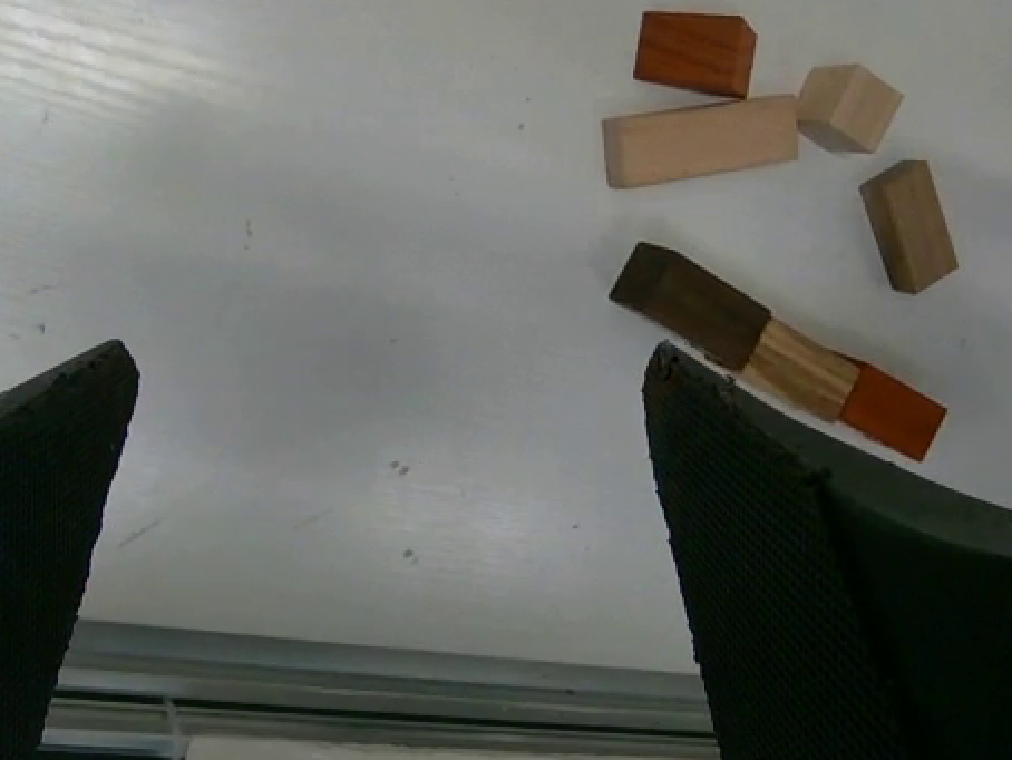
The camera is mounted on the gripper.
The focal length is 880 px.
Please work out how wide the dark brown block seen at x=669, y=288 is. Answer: 1 inch
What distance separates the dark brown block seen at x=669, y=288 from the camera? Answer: 14 inches
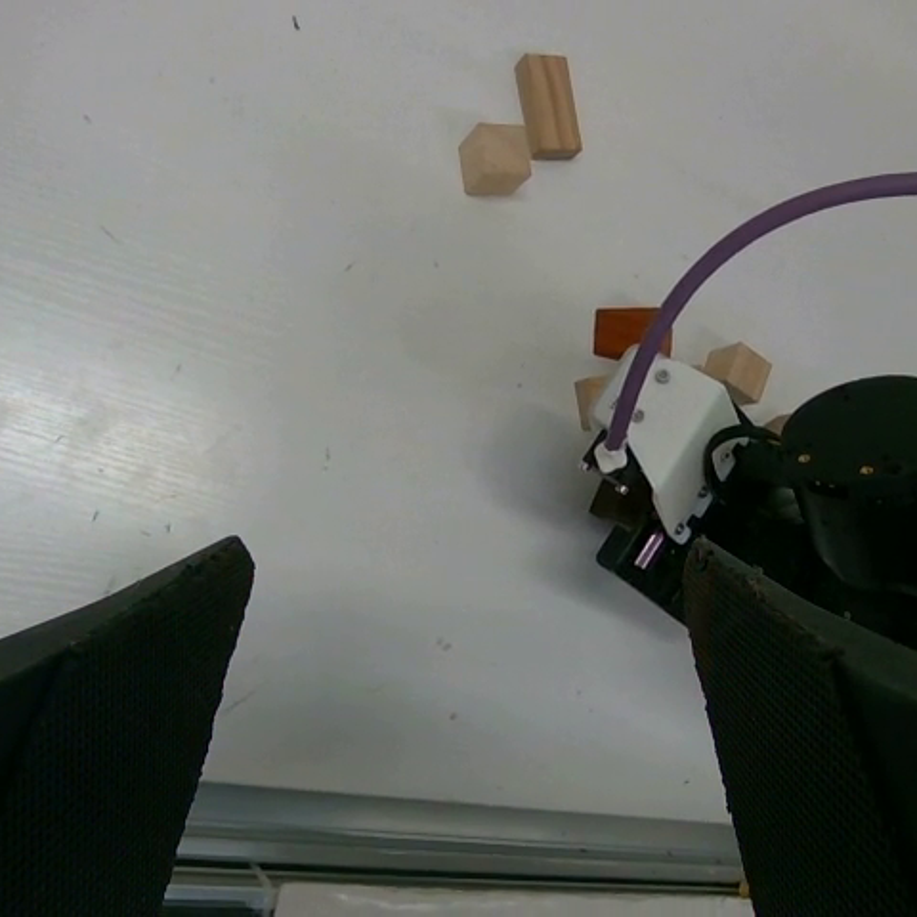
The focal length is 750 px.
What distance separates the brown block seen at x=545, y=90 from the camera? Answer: 18 inches
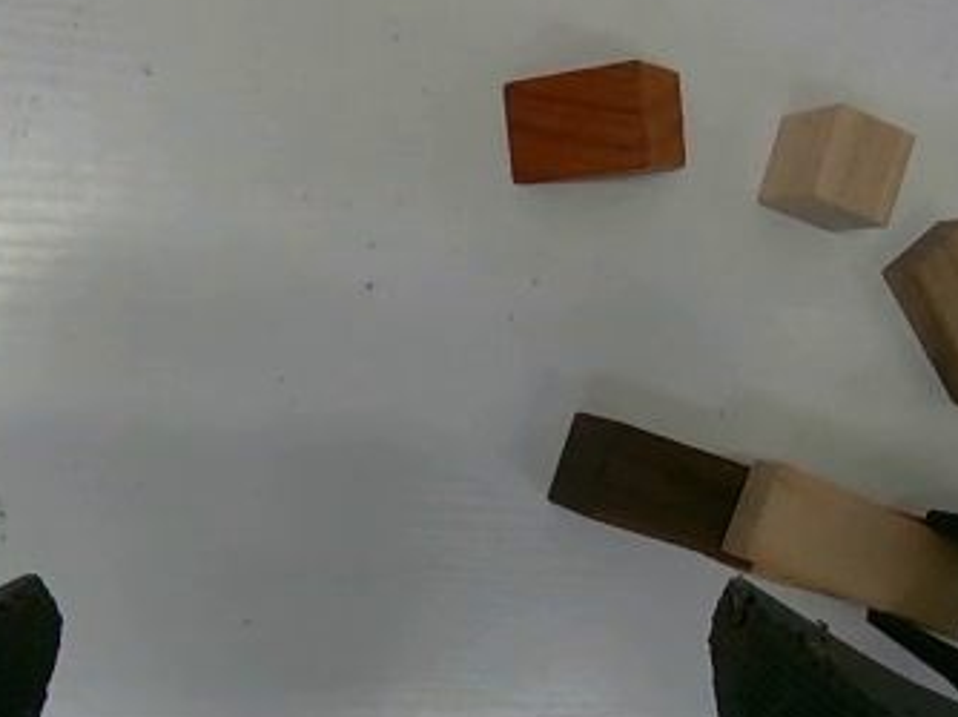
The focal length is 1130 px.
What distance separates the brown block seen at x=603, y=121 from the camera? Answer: 13 inches
